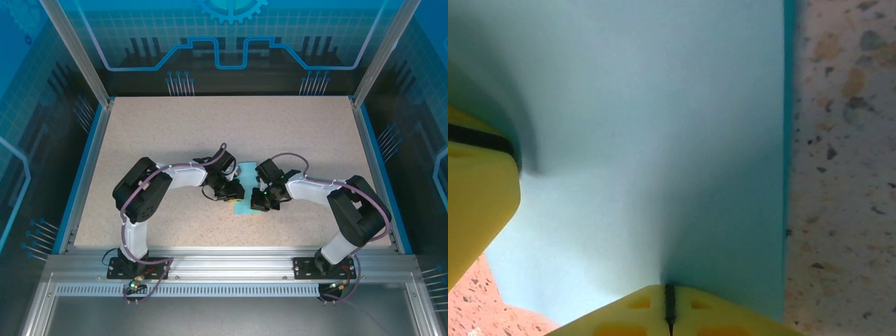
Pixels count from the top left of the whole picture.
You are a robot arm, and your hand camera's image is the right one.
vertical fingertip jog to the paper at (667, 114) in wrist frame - 5.1 cm up.
